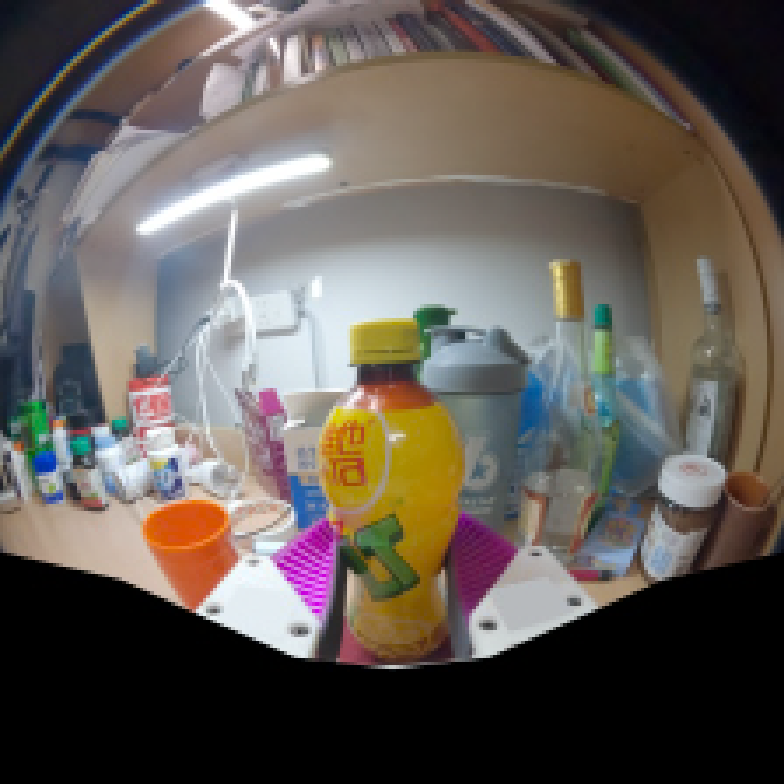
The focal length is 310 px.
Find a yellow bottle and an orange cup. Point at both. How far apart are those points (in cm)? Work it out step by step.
Yellow bottle: at (390, 456), depth ≈ 8.8 cm
Orange cup: at (211, 558), depth ≈ 15.6 cm
Offset in the image plane ≈ 15.6 cm
Depth offset = 15.6 - 8.8 = 6.8 cm
Distance = √(offset in the image plane² + depth offset²) = √(15.6² + 6.8²) = 17.0 cm
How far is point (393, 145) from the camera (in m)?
0.27
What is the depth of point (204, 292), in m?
0.60
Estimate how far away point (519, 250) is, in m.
0.49
